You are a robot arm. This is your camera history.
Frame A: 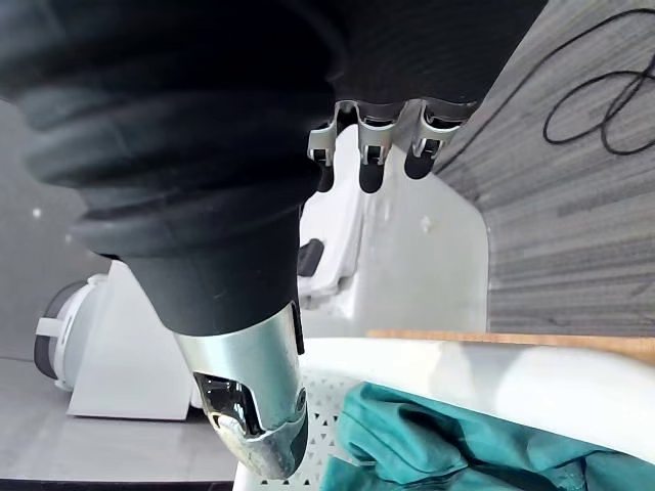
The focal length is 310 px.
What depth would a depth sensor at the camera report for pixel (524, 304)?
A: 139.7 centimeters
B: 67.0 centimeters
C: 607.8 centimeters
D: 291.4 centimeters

B

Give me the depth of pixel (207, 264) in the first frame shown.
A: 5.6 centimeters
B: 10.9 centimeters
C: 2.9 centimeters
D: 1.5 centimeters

A

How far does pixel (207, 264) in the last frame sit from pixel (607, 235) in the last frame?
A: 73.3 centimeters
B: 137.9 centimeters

A

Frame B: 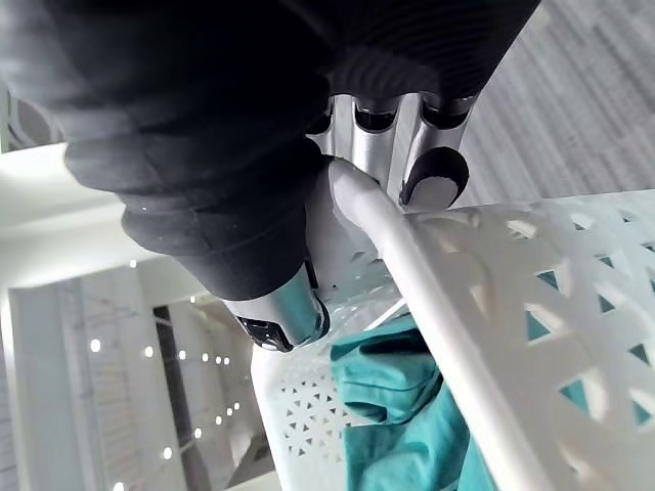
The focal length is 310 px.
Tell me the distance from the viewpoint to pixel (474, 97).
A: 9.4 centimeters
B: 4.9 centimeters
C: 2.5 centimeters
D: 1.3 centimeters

A

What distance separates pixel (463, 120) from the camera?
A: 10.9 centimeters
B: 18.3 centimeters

A

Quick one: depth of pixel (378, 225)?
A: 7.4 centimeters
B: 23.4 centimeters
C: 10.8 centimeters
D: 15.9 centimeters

A

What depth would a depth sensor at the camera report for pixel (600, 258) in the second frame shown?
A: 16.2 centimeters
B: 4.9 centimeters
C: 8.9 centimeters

C

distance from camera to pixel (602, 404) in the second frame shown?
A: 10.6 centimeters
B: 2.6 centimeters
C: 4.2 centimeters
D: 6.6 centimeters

D

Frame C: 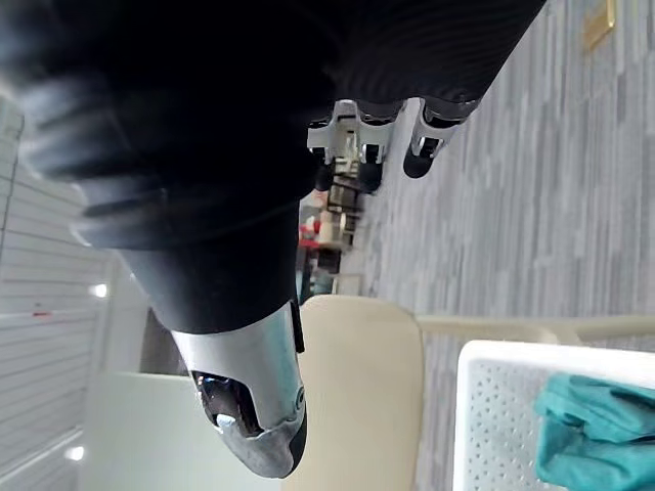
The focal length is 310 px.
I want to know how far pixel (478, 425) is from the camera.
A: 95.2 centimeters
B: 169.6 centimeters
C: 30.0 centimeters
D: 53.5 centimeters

C

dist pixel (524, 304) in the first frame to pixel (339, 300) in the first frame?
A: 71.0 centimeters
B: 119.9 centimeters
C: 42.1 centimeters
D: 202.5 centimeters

C

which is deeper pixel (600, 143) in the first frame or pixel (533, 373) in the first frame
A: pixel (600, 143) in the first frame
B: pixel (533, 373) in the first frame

A

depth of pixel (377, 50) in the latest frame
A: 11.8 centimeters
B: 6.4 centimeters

B

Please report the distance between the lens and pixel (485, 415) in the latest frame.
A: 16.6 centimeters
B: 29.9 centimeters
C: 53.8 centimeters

B

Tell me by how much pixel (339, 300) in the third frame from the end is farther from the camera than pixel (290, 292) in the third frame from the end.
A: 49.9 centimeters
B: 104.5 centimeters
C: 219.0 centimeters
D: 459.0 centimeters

A

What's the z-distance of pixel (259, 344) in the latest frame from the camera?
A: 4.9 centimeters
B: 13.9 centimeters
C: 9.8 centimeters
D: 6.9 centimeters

D

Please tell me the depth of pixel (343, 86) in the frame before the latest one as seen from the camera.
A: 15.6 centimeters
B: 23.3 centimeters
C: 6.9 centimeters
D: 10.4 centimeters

C

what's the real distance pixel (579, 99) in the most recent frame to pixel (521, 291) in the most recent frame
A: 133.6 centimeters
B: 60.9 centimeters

B

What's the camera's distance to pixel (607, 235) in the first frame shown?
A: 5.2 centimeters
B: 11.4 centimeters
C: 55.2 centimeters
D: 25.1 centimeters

C

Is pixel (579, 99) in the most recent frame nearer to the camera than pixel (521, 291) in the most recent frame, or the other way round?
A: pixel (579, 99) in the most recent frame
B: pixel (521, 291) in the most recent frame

A

